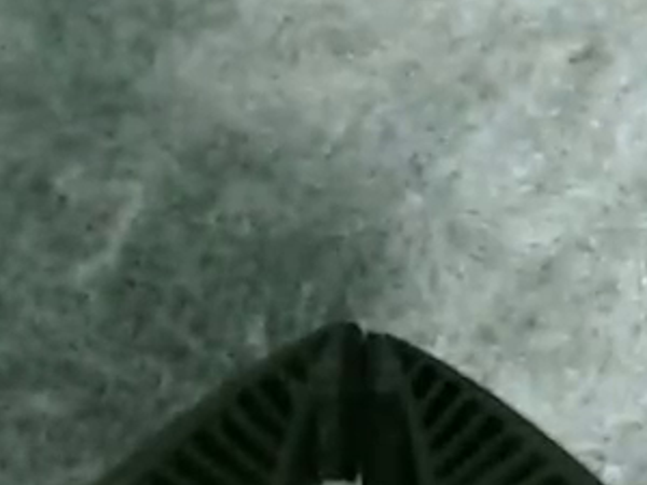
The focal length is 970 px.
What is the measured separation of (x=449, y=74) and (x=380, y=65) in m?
0.010

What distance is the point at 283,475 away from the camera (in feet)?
0.329

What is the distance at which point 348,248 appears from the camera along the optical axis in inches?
5.44

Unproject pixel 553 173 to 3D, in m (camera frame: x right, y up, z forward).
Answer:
(0.033, 0.010, 0.137)

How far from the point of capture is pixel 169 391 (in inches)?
5.45

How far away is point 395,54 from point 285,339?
0.044 m

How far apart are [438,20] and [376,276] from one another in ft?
0.127

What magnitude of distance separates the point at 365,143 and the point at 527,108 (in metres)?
0.024

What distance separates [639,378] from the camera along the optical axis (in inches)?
5.28

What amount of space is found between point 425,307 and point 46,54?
6.5 centimetres

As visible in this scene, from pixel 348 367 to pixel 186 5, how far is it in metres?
0.060

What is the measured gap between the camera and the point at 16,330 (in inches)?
5.52

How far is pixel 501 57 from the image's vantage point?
139 millimetres

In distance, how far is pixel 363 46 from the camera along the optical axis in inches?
5.53

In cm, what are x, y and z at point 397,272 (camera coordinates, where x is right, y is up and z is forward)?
(1.0, -0.4, 13.7)

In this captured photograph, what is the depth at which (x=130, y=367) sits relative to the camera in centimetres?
13.9

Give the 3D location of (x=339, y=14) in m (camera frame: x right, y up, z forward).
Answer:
(0.002, 0.033, 0.141)

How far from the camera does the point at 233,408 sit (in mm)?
109
